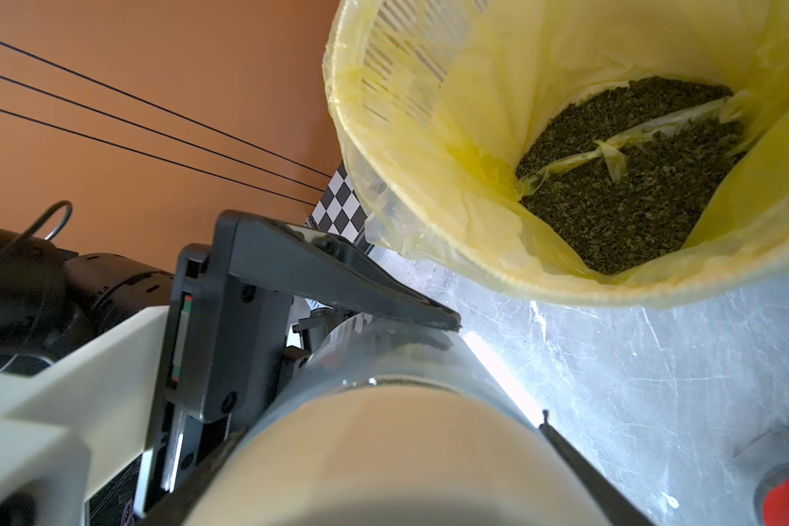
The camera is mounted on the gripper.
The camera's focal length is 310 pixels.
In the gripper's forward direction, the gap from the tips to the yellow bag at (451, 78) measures 24 centimeters.
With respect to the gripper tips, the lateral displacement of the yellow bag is 5 centimeters right.
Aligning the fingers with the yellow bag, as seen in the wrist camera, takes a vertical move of 11 centimeters up.
